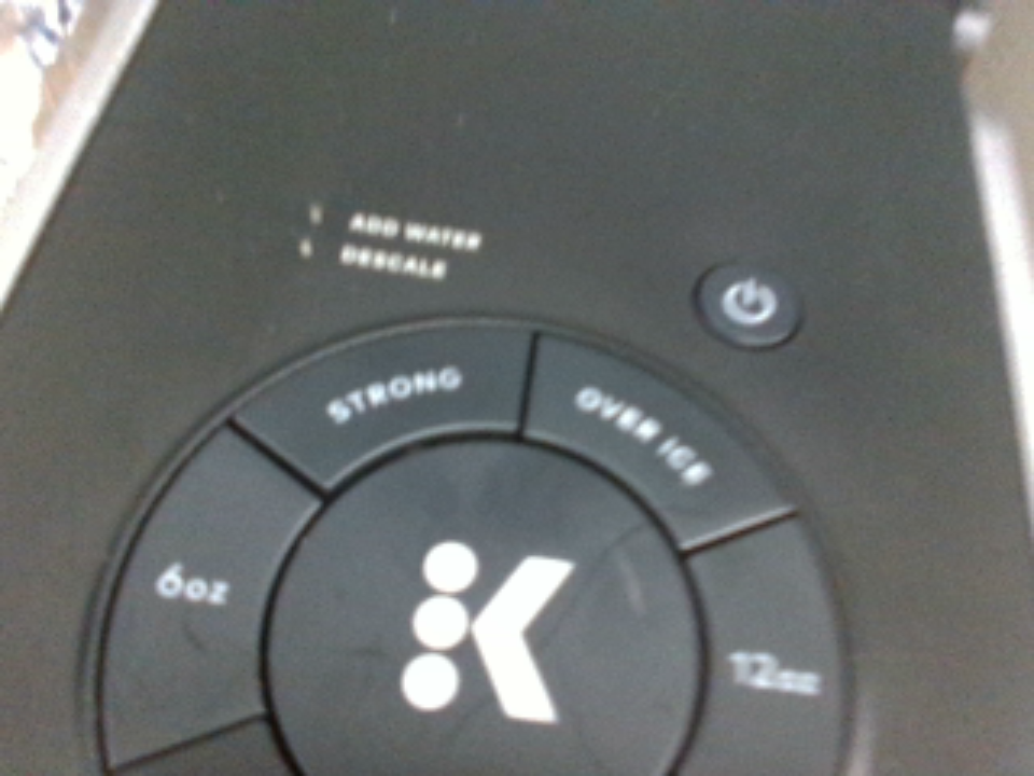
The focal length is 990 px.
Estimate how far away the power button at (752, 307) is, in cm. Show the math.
Real size ≈ 1.2 cm
Opposite edges: (699, 307), (799, 307)
Size in the image = 799 - 699 = 100 px
Distance = focal length · real size / size in the image = 990 · 1.2 / 100 = 11.9 cm
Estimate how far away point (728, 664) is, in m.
0.091
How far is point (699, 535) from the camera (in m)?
0.096
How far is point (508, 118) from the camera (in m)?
0.124
